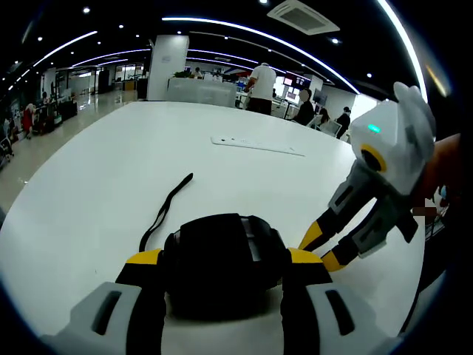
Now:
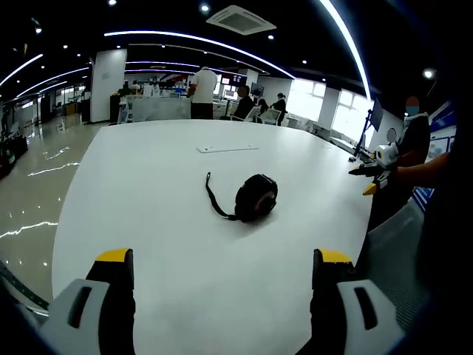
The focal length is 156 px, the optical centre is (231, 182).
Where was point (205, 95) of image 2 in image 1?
[264, 91]
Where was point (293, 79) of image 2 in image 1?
[356, 94]
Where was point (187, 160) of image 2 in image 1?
[179, 149]
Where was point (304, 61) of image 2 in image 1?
[369, 75]
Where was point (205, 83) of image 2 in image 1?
[265, 79]
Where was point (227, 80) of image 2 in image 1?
[289, 82]
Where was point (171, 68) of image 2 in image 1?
[235, 62]
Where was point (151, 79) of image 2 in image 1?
[215, 70]
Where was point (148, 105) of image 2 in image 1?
[186, 86]
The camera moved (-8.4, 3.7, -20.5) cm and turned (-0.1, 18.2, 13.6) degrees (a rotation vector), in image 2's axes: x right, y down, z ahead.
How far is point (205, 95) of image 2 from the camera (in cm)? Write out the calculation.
Same point in image 1: (264, 91)
Lens distortion: too large to triangulate
Depth ≈ 261.3 cm
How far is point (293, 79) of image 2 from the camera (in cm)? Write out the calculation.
Same point in image 1: (356, 94)
Lens distortion: too large to triangulate
Depth ≈ 537.3 cm
